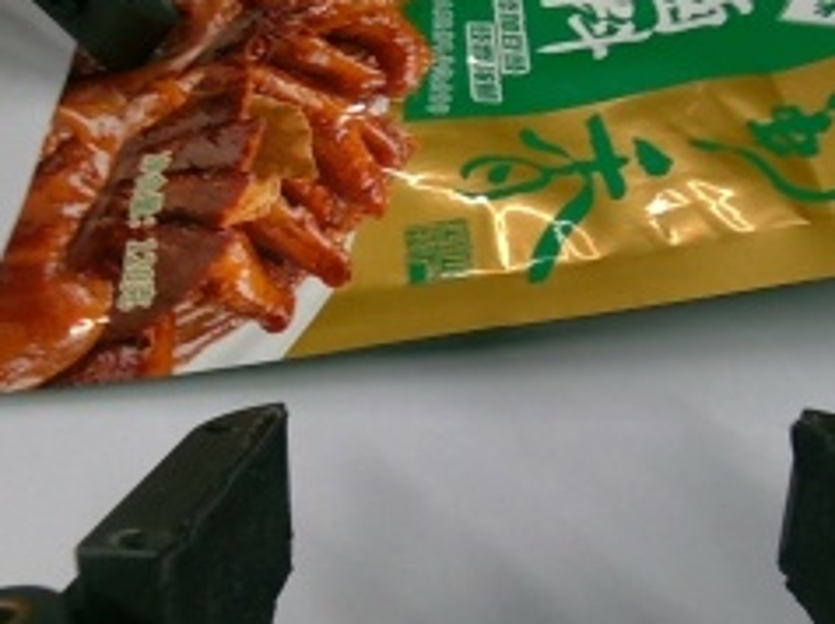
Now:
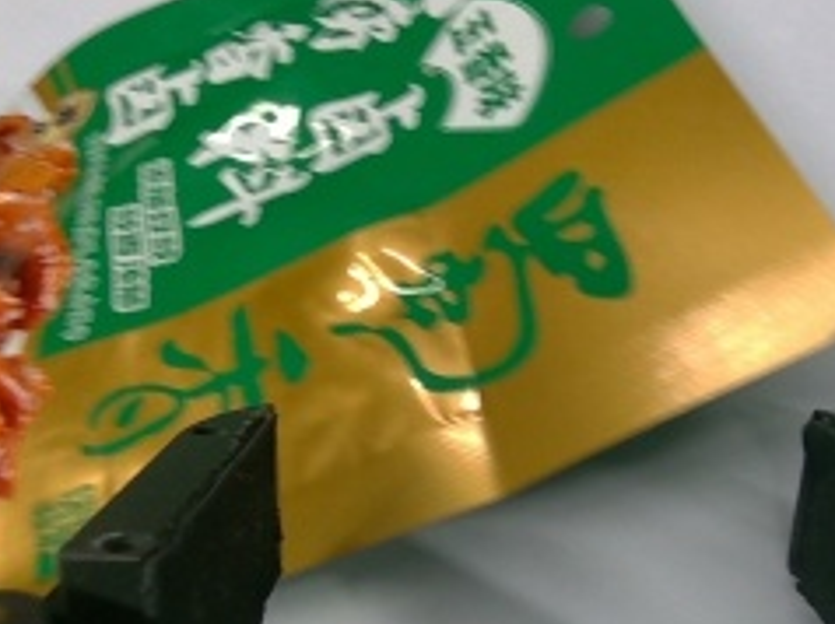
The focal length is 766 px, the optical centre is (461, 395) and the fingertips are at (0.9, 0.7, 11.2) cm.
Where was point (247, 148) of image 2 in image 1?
[590, 3]
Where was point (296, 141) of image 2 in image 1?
[636, 6]
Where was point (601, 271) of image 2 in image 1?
out of view
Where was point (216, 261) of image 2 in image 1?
[564, 80]
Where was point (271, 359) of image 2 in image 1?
[631, 158]
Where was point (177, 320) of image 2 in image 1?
[533, 117]
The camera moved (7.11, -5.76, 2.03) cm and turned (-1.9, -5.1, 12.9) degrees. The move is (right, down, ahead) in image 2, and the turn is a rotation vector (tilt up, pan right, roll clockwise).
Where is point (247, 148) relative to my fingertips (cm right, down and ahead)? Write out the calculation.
In image 1: (590, 3)
Lens distortion: small
Without the rotation = (590, 3) rotated by (1.9, 5.1, -12.9) degrees = (566, -63)
Disparity in x = 566 - 247 = 319 px
Pixels from centre = 566 - 461 = 105 px
Depth = (focal length * move right - pixels from centre * move ahead) / disparity = (766 * 7.11 - 105 * 2.03) / 319 = (5446.26 - 213.15) / 319 = 5233.11 / 319 = 16.4 cm
Right of the camera = (x - centre x) * depth / focal length = (247 - 461) * 16.4 / 766 = -4.6 cm
Down from the camera = (y - centre y) * depth / focal length = (148 - 395) * 16.4 / 766 = -5.3 cm
From the fingertips = (right, down, depth) - fingertips = (-4.6, -5.3, 16.4) - (0.9, 0.7, 11.2) = (-5.5, -6.0, 5.2) cm
Between the fingers? no
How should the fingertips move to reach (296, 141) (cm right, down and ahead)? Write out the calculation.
In image 1: (636, 6)
Lens distortion: small
Without the rotation = (636, 6) rotated by (1.9, 5.1, -12.9) degrees = (614, -73)
Disparity in x = 614 - 296 = 318 px
Pixels from centre = 614 - 461 = 153 px
Depth = (focal length * move right - pixels from centre * move ahead) / disparity = (766 * 7.11 - 153 * 2.03) / 318 = (5446.26 - 310.59) / 318 = 5135.67 / 318 = 16.1 cm
Right of the camera = (x - centre x) * depth / focal length = (296 - 461) * 16.1 / 766 = -3.5 cm
Down from the camera = (y - centre y) * depth / focal length = (141 - 395) * 16.1 / 766 = -5.3 cm
From the fingertips = (right, down, depth) - fingertips = (-3.5, -5.3, 16.1) - (0.9, 0.7, 11.2) = (-4.4, -6.0, 4.9) cm
Between the fingers? no
